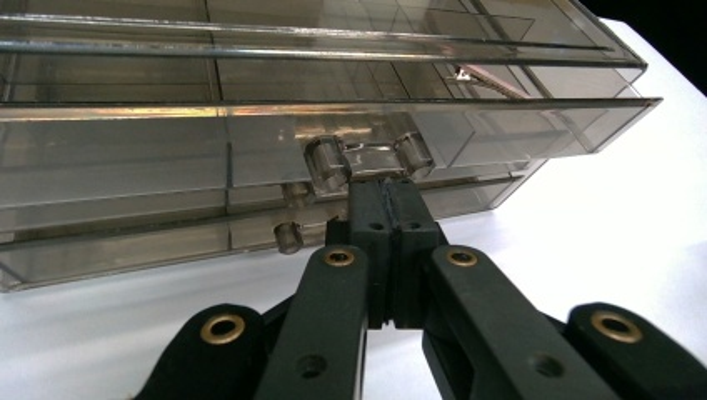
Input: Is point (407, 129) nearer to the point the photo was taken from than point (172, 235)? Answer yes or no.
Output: Yes.
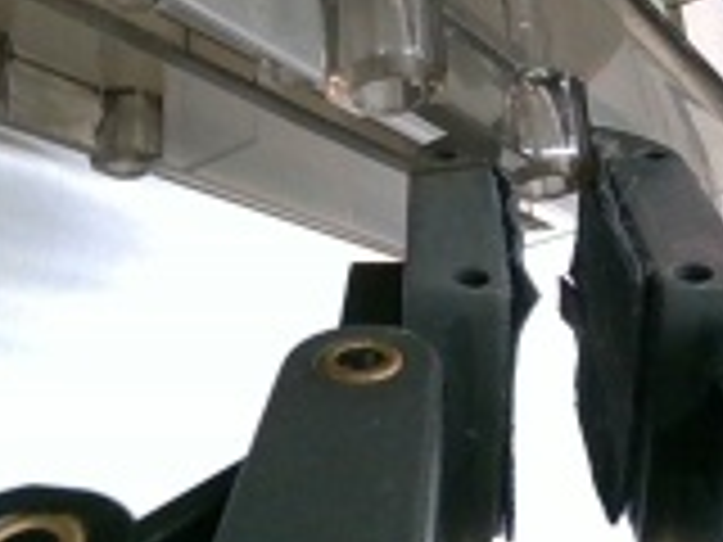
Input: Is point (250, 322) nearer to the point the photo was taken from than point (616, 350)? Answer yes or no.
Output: No.
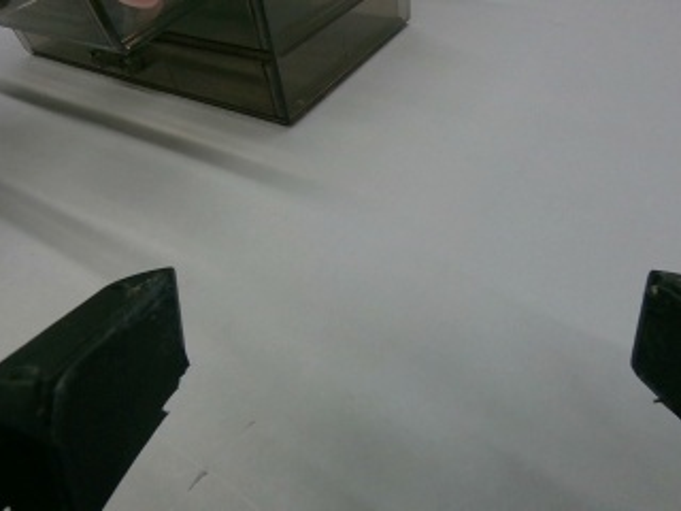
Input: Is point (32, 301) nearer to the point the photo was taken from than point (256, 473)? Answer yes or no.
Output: No.
